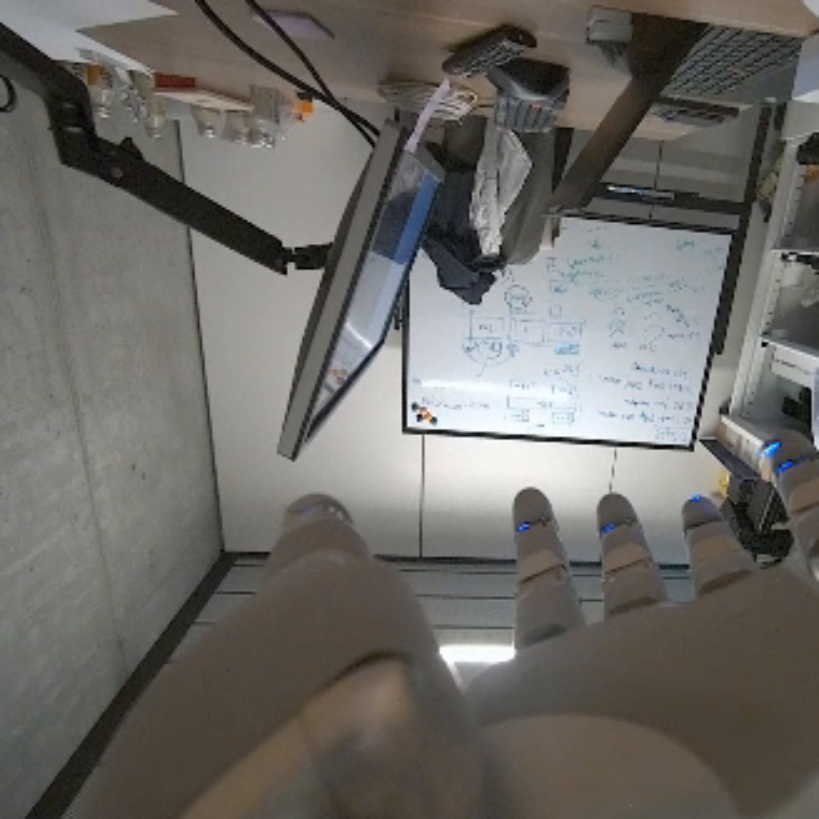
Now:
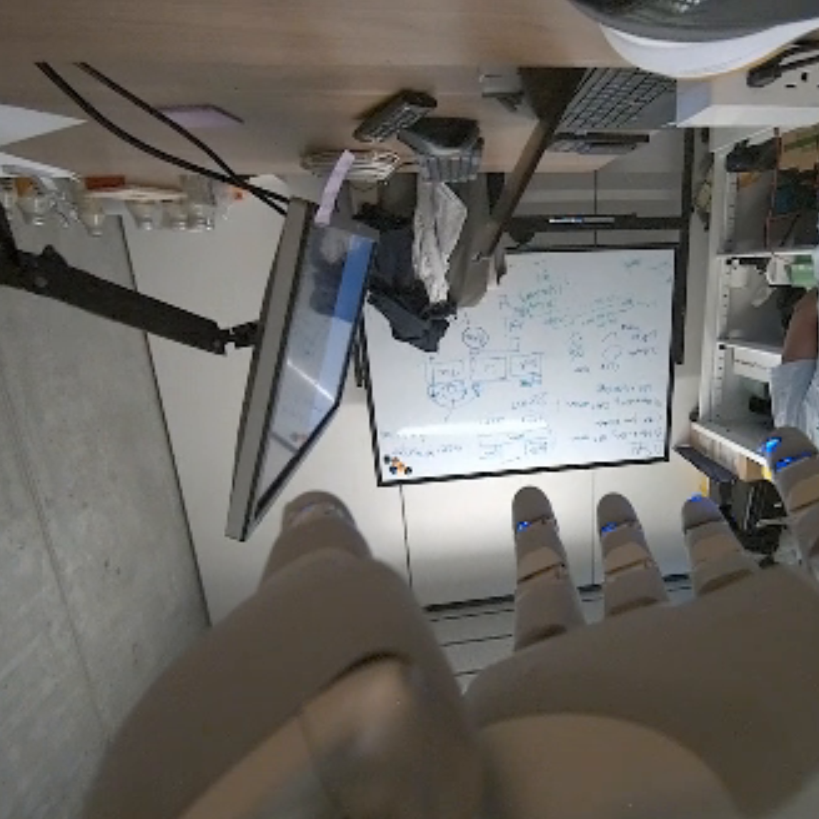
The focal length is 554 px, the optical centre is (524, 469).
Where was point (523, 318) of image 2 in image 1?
[567, 284]
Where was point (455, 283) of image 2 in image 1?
[509, 238]
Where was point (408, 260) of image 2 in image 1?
[465, 208]
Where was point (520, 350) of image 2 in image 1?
[561, 317]
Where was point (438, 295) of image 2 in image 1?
[490, 248]
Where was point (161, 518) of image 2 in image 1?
[187, 431]
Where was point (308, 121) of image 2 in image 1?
[398, 45]
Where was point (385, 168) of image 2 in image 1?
[462, 107]
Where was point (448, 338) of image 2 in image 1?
[491, 293]
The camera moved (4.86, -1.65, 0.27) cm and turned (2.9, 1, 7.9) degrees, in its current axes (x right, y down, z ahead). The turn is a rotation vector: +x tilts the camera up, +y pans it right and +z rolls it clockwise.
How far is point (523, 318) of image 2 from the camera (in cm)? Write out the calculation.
Same point in image 1: (567, 284)
Lens distortion: small, but non-square pixels can throw off triangulation
Depth by eye: about 202.8 cm
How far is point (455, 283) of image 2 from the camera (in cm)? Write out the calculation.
Same point in image 1: (509, 238)
Lens distortion: small, but non-square pixels can throw off triangulation
Depth by eye: about 157.5 cm
